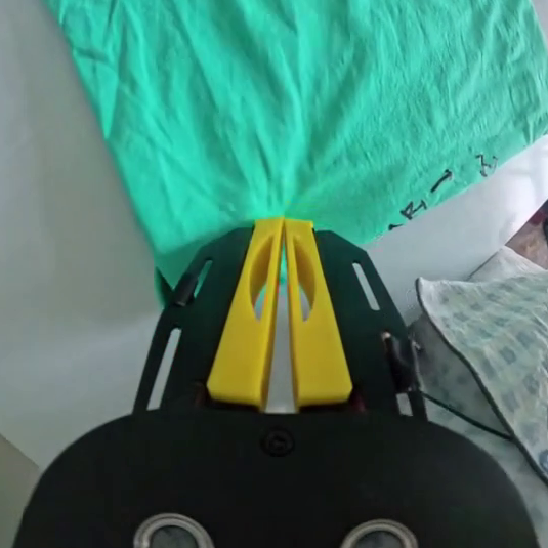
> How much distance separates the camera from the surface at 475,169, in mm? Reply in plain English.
The camera is separated from the surface at 475,169 by 244 millimetres.
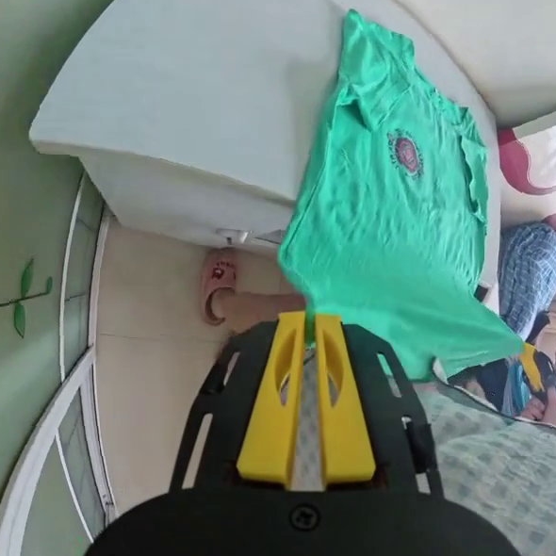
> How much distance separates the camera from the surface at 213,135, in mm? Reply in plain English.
The camera is separated from the surface at 213,135 by 251 millimetres.
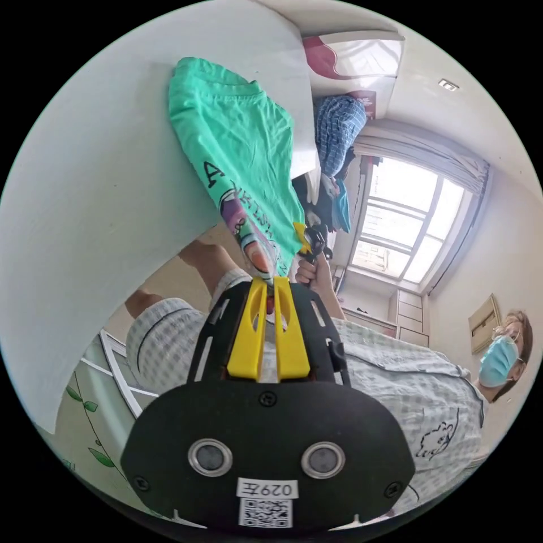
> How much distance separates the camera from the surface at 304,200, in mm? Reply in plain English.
The camera is separated from the surface at 304,200 by 864 millimetres.
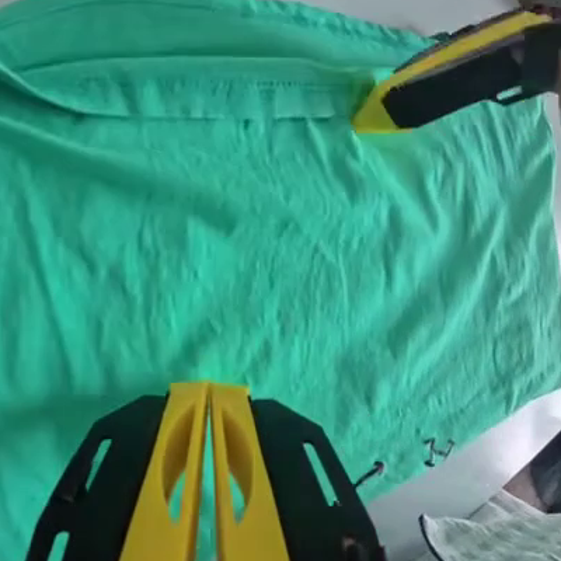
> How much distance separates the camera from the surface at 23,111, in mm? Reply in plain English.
The camera is separated from the surface at 23,111 by 168 millimetres.
